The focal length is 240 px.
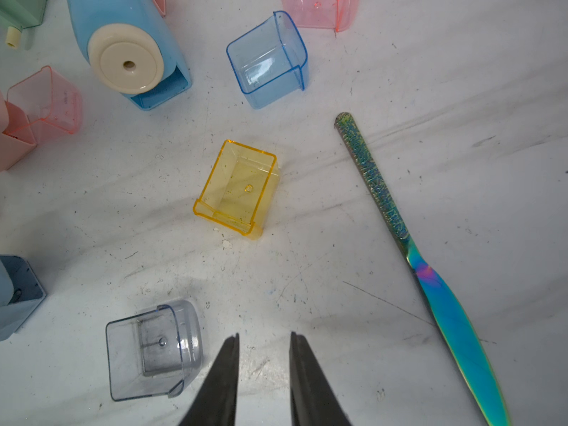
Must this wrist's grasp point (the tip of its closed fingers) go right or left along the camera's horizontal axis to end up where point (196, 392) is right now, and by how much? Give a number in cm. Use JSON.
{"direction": "left", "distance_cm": 6.2}

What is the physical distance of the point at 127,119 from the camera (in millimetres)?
230

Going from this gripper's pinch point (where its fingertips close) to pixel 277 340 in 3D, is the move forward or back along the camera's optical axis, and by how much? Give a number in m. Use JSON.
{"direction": "forward", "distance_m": 0.087}

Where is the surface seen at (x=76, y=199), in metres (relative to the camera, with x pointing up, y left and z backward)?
(0.013, 0.208, -0.221)

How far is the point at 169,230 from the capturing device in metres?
0.21

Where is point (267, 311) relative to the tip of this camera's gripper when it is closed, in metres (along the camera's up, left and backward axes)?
(-0.021, 0.006, -0.091)

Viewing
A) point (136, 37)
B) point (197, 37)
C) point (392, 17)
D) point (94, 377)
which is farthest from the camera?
point (197, 37)

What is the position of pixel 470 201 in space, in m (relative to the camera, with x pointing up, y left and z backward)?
(0.008, -0.134, -0.185)

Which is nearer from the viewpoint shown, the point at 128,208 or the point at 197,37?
the point at 128,208

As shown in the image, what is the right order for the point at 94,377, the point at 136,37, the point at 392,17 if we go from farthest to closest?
the point at 392,17
the point at 94,377
the point at 136,37

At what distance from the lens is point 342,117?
20.0cm

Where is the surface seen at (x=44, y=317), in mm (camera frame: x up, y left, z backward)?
(-91, 224, -204)

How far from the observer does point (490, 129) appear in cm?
19.2

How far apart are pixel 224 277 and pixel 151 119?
0.16m

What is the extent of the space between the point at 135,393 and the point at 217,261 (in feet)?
0.35

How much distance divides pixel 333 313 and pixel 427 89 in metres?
0.18

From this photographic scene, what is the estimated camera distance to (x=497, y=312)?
0.564ft

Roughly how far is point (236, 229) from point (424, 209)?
140 mm

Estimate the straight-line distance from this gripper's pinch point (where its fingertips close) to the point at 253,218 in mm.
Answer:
86

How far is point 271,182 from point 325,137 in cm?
6.4

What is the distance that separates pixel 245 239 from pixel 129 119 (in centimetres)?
16.8

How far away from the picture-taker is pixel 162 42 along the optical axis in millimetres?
178

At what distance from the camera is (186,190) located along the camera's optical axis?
21.1cm

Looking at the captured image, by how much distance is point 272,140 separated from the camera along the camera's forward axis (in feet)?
0.69

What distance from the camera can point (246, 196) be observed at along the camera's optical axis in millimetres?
203

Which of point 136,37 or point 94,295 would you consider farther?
point 94,295
